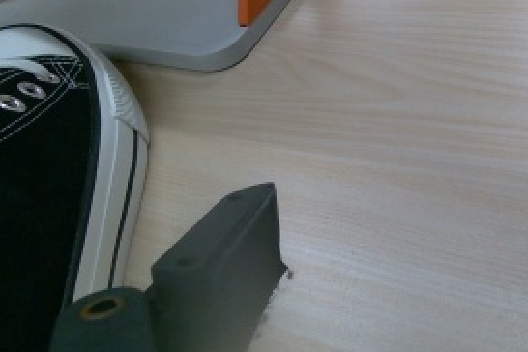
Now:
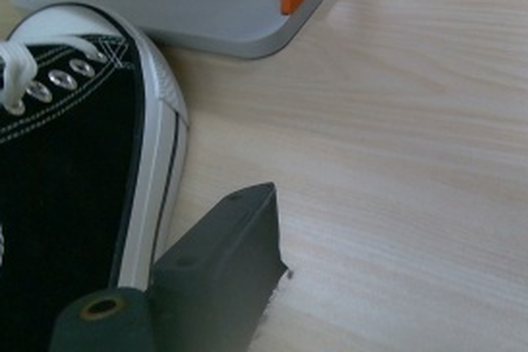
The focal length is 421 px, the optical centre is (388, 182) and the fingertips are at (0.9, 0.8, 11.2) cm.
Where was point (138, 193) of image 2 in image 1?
[94, 214]
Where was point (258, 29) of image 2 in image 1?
[216, 42]
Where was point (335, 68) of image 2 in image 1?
[296, 78]
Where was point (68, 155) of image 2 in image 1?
[16, 180]
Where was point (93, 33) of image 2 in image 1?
[45, 55]
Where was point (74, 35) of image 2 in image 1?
[24, 58]
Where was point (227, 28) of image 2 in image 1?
[184, 41]
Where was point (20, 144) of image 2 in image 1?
out of view
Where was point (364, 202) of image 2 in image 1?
[325, 210]
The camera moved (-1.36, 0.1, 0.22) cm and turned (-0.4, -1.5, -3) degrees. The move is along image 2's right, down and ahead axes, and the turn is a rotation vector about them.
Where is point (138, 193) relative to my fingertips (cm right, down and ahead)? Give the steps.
Same point in image 1: (94, 214)
Lens distortion: small
Corrected for the turn = (94, 214) rotated by (0.4, 1.5, 3) degrees = (109, 196)
Disparity in x = 109 - 138 = -29 px
Pixels from centre = 109 - 388 = -279 px
Depth = (focal length * move right - pixels from centre * move ahead) / disparity = (421 * (-1.36) - (-279) * 0.22) / (-29) = (-572.56 - (-61.38)) / (-29) = -511.18 / (-29) = 17.6 cm
Right of the camera = (x - centre x) * depth / focal length = (138 - 388) * 17.6 / 421 = -10.5 cm
Down from the camera = (y - centre y) * depth / focal length = (193 - 182) * 17.6 / 421 = 0.5 cm
Offset = (right, down, depth) - fingertips = (-10.5, 0.5, 17.6) - (0.9, 0.8, 11.2) = (-11.4, -0.3, 6.4) cm
Between the fingers? no
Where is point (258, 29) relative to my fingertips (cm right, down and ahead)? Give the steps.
Same point in image 1: (216, 42)
Lens distortion: small
Corrected for the turn = (216, 42) rotated by (0.4, 1.5, 3) degrees = (236, 32)
Disparity in x = 236 - 258 = -22 px
Pixels from centre = 236 - 388 = -152 px
Depth = (focal length * move right - pixels from centre * move ahead) / disparity = (421 * (-1.36) - (-152) * 0.22) / (-22) = (-572.56 - (-33.44)) / (-22) = -539.12 / (-22) = 24.5 cm
Right of the camera ~ -7.7 cm
Down from the camera ~ -9.0 cm
Offset = (right, down, depth) - fingertips = (-7.7, -9.0, 24.5) - (0.9, 0.8, 11.2) = (-8.6, -9.8, 13.3) cm
Between the fingers? no
